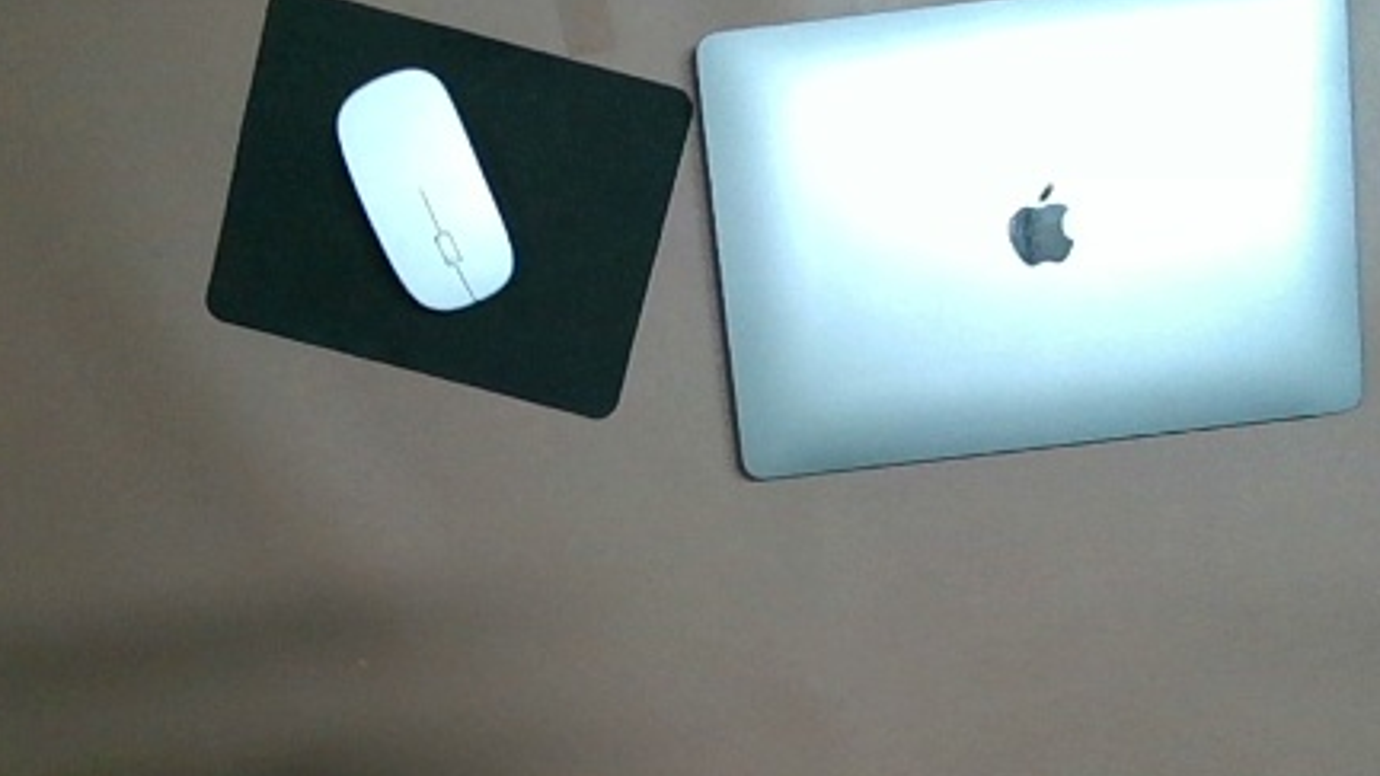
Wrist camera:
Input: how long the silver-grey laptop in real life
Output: 30.1cm
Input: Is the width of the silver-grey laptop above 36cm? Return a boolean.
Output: false
